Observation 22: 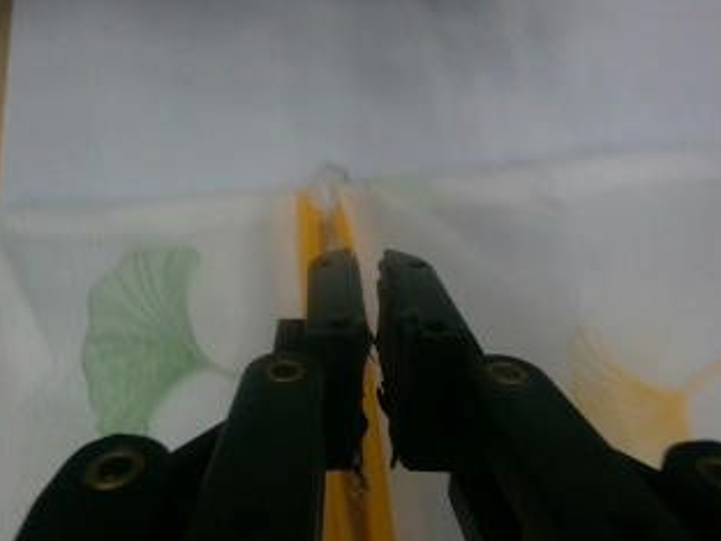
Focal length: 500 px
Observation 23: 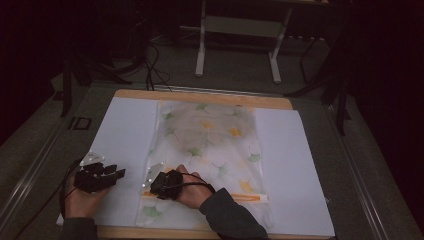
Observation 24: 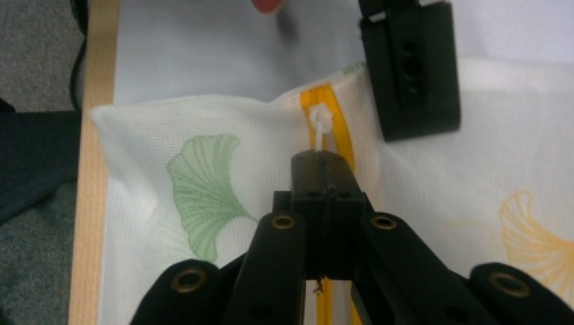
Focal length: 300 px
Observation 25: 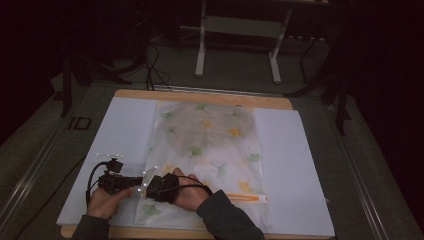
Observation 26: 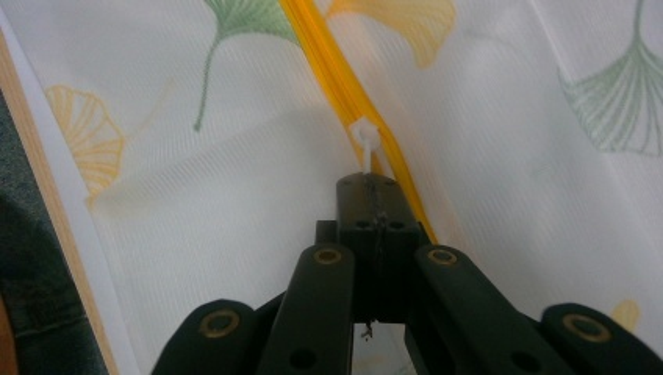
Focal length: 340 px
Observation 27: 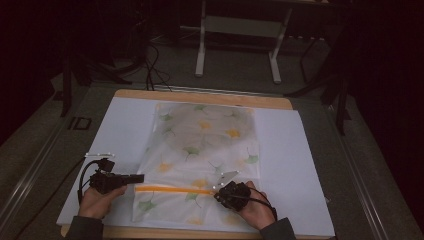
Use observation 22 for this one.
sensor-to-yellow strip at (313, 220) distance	5.9 in
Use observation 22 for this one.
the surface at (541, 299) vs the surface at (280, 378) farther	the surface at (541, 299)
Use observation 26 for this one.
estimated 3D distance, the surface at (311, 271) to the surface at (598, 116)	5.4 in
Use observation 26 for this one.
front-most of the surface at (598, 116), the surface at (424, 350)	the surface at (424, 350)
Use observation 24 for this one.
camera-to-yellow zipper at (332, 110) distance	5.3 in
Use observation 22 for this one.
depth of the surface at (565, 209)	6.8 in
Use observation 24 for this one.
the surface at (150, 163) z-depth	5.4 in
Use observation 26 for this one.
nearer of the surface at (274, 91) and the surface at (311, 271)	the surface at (311, 271)
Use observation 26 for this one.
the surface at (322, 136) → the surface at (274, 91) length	1.3 in
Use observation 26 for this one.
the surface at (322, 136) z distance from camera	4.9 in
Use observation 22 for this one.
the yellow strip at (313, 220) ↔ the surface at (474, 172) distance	2.3 in
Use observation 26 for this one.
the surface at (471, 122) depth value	5.3 in
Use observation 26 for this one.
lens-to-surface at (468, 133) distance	5.3 in
